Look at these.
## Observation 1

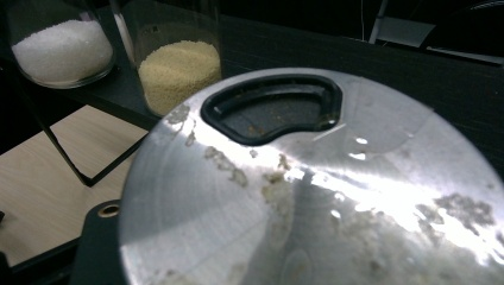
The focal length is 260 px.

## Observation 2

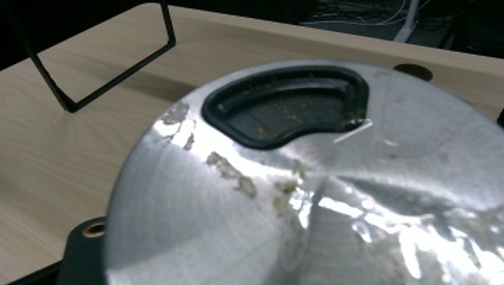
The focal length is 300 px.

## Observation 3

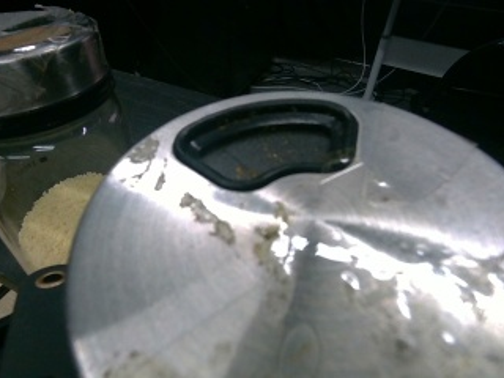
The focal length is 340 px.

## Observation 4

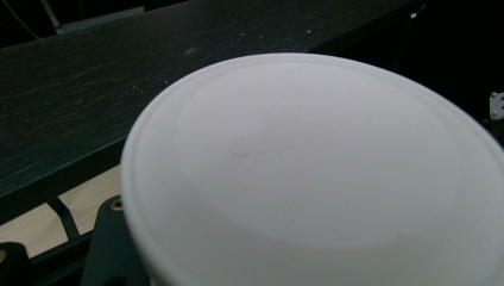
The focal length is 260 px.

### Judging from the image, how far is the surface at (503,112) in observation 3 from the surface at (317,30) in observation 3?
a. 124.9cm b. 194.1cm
a.

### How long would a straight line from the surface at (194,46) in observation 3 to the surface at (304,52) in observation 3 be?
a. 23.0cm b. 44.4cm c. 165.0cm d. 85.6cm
d.

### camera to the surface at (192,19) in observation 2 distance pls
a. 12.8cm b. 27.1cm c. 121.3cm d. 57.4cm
d.

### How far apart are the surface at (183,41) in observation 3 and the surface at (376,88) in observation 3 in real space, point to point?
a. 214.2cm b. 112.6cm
b.

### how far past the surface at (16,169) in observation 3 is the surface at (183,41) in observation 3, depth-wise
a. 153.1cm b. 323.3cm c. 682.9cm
a.

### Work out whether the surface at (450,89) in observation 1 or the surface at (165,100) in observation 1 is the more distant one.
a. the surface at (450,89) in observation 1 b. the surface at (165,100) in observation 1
a.

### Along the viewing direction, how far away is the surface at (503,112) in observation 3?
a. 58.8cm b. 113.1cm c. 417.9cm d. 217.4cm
b.

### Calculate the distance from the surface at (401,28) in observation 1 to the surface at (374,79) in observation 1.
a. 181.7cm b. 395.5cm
a.

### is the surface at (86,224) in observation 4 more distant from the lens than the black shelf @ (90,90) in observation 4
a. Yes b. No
a.

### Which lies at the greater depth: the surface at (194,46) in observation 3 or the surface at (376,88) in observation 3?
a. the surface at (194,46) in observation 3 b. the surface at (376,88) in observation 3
b.

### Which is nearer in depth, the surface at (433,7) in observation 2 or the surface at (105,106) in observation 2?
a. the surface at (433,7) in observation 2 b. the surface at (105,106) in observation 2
b.

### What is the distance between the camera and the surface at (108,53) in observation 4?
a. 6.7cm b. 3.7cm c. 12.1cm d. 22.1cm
d.

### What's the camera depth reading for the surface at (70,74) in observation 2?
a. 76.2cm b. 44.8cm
b.

